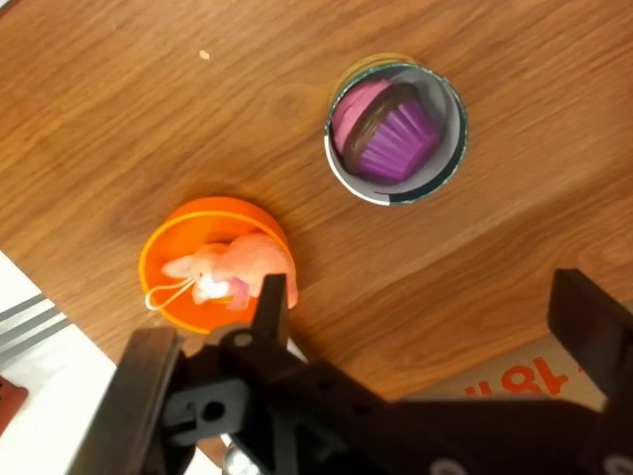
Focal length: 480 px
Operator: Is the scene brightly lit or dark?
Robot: Bright
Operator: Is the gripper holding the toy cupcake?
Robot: No, the toy cupcake is sitting inside a round container away from the gripper.
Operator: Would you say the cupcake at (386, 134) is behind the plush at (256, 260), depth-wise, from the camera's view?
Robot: No.
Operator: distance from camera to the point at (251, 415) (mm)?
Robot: 109 mm.
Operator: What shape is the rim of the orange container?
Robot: Round, like a circle
